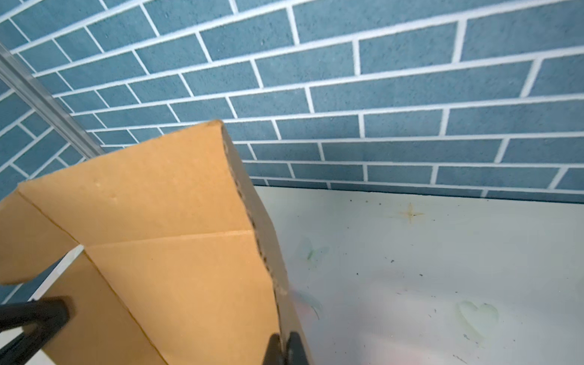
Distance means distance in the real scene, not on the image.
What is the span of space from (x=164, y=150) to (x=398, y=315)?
0.960ft

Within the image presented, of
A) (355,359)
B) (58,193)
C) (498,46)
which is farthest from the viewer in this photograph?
(355,359)

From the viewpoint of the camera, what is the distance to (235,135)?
433 millimetres

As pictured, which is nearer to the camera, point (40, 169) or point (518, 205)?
point (518, 205)

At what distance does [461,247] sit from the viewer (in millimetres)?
315

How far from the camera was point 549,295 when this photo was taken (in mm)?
261

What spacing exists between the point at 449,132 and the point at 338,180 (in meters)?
0.17

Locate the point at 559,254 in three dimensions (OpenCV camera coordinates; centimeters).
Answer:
(29.3, 7.4, 28.4)

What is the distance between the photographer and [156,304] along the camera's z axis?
16.2cm

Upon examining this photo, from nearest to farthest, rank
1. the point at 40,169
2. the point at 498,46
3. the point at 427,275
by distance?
the point at 498,46, the point at 427,275, the point at 40,169

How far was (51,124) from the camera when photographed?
540 millimetres

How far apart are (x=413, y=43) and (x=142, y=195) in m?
0.27

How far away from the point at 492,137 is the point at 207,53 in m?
0.36

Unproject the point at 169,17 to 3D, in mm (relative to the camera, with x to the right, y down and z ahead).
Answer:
(-153, -190, 323)

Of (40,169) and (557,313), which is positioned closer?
(557,313)

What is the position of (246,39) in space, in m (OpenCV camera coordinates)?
(-0.055, -0.157, 0.311)

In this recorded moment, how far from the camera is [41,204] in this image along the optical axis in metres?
0.14

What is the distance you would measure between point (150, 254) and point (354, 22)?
0.27 m

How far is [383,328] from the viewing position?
27.7cm

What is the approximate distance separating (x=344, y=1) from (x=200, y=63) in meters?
0.20

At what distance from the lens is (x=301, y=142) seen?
39.6 centimetres

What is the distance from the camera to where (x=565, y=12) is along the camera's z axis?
0.22 meters

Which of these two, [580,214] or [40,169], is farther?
[40,169]
